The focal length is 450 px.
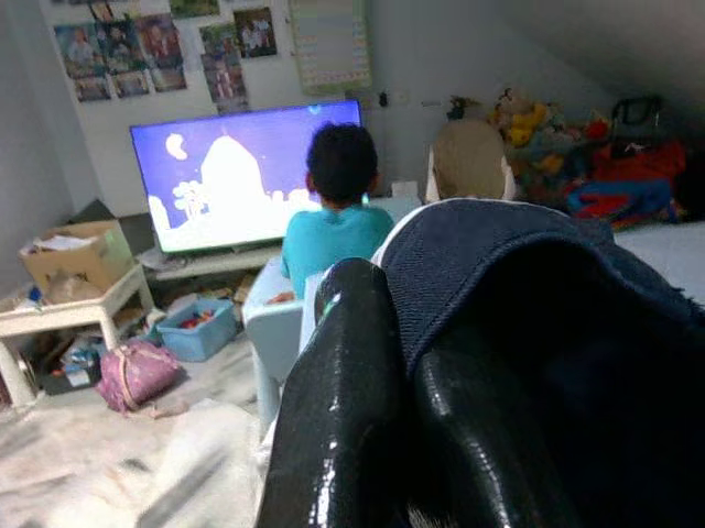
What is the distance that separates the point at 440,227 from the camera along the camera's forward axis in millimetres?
82

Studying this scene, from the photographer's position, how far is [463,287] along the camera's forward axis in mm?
67

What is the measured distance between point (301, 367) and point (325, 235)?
0.969m

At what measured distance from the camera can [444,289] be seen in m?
0.069

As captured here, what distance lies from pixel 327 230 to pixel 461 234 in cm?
95.6

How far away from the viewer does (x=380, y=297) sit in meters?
0.073

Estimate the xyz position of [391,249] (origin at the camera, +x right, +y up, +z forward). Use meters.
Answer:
(0.007, 0.003, 0.089)

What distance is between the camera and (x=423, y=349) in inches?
2.52

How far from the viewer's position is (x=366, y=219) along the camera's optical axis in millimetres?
1029

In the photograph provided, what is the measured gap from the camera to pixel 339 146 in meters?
0.999

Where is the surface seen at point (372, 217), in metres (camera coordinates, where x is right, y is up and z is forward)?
(0.036, 0.106, 1.037)

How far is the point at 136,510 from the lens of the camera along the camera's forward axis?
1.201 metres

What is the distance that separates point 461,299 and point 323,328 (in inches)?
0.83

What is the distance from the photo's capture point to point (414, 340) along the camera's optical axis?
0.217 feet

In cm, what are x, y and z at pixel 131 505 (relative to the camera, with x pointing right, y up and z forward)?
(-61.7, -66.4, 122.0)
